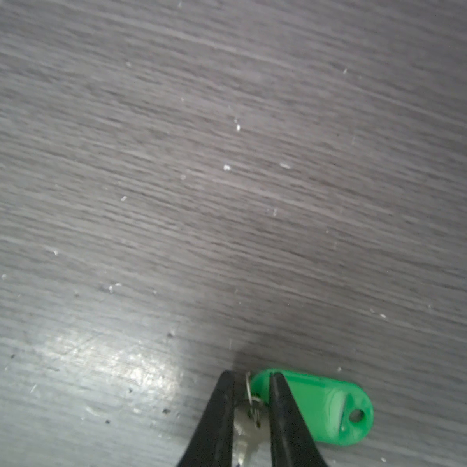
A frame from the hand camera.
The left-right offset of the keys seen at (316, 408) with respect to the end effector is 2.5 centimetres to the right.
